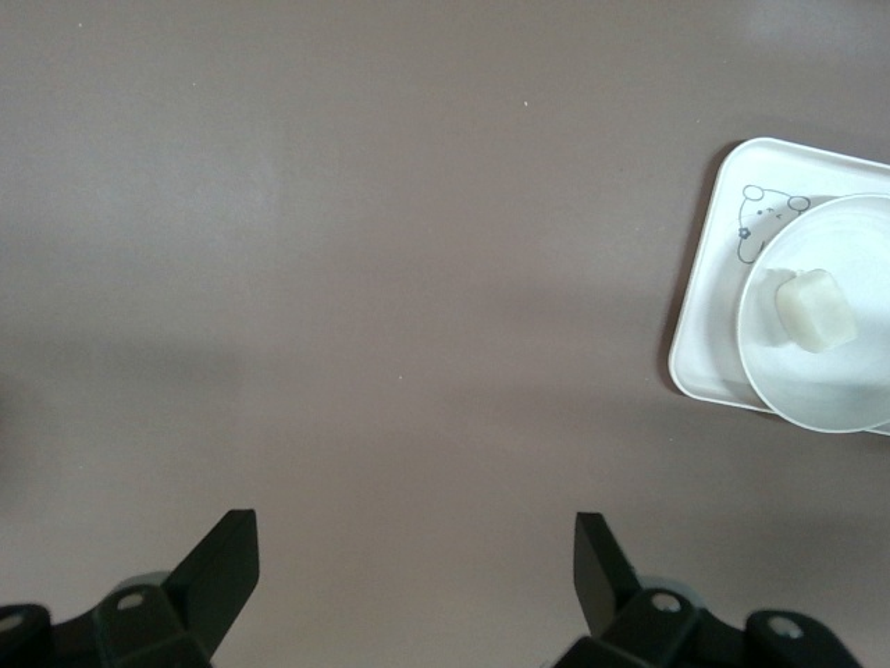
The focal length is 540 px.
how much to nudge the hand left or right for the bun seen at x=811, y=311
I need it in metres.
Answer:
About 0.310 metres to the right.
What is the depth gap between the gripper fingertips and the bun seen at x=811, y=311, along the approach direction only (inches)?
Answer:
11.2 inches or so.
